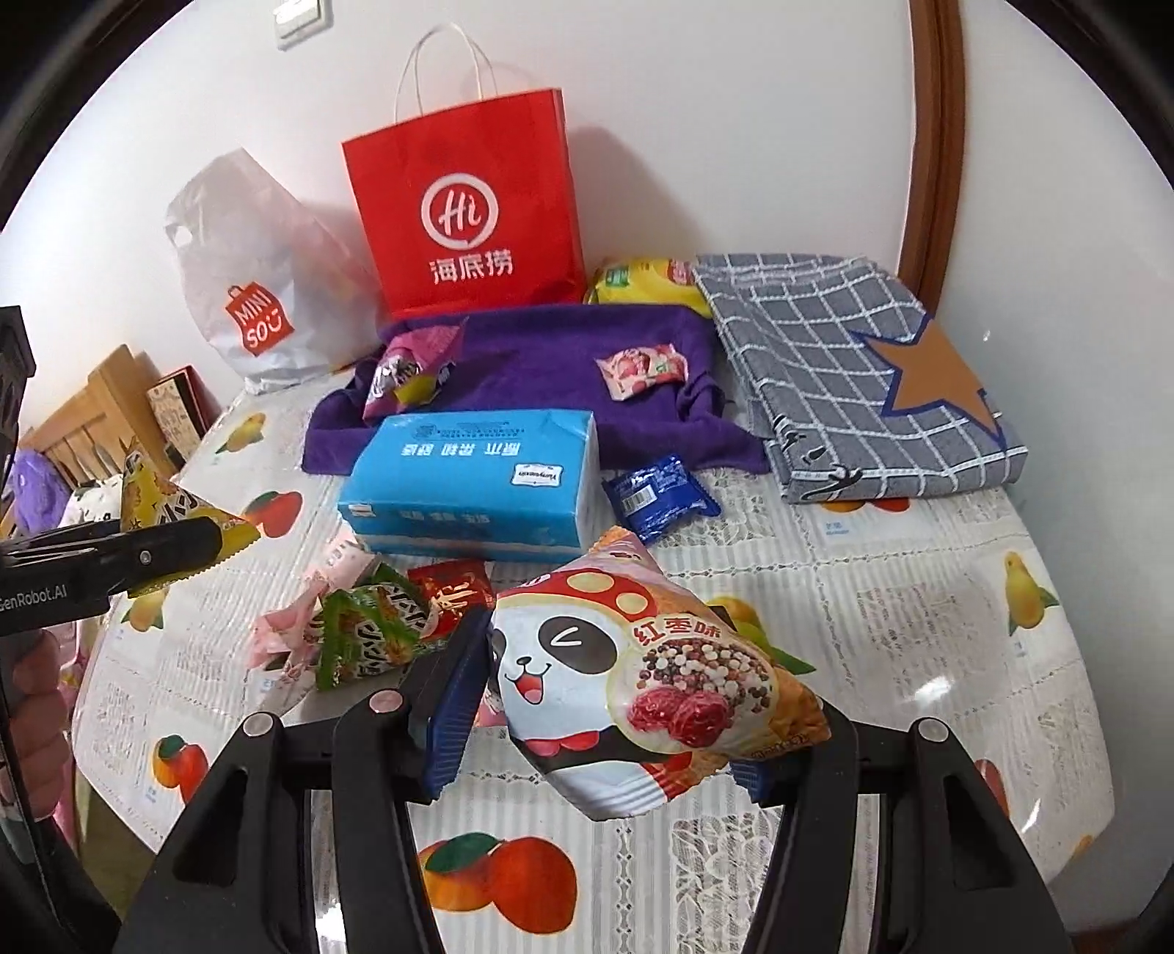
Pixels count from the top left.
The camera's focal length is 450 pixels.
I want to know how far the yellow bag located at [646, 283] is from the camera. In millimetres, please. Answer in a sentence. The estimated depth of the yellow bag located at [646, 283] from the camera is 454 millimetres.
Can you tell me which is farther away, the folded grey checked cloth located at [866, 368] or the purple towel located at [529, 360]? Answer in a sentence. From the camera's viewpoint, the farther of the folded grey checked cloth located at [866, 368] and the purple towel located at [529, 360] is the purple towel.
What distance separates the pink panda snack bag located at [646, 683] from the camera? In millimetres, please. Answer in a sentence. From the viewpoint of this photo, the pink panda snack bag located at [646, 683] is 71 millimetres away.
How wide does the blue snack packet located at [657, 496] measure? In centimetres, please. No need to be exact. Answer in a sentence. Measured across, the blue snack packet located at [657, 496] comes to 6 centimetres.
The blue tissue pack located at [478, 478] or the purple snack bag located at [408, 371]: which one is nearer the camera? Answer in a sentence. Of the purple snack bag located at [408, 371] and the blue tissue pack located at [478, 478], the one nearer the lens is the blue tissue pack.
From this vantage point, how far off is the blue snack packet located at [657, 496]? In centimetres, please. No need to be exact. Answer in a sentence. The camera is separated from the blue snack packet located at [657, 496] by 28 centimetres.
